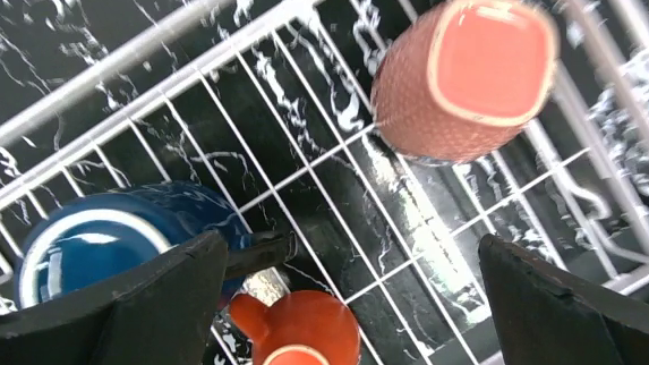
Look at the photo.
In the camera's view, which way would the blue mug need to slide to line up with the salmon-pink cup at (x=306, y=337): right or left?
Right
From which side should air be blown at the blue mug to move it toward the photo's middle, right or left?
Left
